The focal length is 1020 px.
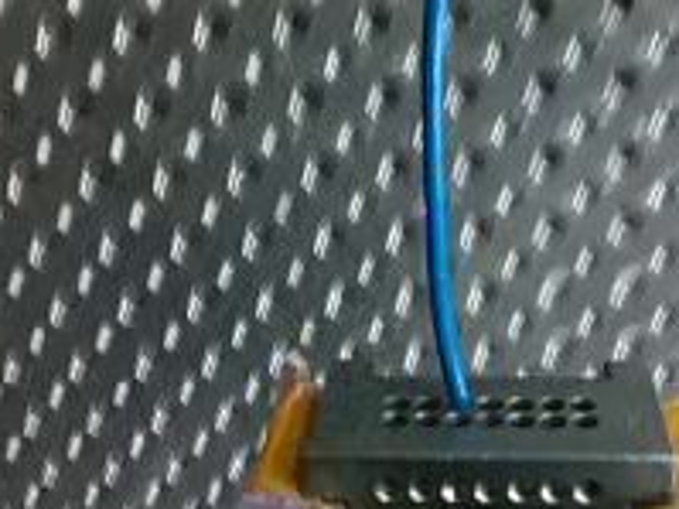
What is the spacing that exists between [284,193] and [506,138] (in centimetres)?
6.1

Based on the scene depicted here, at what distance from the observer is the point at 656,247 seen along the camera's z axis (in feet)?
0.873

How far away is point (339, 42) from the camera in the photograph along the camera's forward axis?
25.5 cm

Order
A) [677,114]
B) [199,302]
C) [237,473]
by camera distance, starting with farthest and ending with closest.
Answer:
[237,473] > [199,302] > [677,114]

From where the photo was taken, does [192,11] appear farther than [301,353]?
No

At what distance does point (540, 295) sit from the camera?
11.00 inches

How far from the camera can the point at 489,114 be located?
25.7 centimetres

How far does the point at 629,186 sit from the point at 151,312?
14.0cm

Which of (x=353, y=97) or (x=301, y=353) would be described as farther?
(x=301, y=353)

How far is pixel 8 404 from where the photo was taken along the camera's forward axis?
32.9cm

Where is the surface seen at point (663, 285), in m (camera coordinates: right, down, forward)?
(0.088, 0.008, 0.271)

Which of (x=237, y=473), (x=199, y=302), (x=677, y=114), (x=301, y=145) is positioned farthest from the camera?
(x=237, y=473)

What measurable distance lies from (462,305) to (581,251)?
0.123 ft

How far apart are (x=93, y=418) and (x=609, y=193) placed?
6.76 inches

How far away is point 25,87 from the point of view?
0.275 m

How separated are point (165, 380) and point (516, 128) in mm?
132

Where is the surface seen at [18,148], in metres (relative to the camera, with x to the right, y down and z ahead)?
(-0.083, -0.028, 0.285)

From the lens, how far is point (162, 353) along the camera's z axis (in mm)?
310

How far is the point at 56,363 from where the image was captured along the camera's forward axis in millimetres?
319

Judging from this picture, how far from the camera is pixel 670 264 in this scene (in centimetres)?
26.8

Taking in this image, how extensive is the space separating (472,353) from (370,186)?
0.059 metres

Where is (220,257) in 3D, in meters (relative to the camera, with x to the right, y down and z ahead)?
(-0.033, 0.001, 0.291)
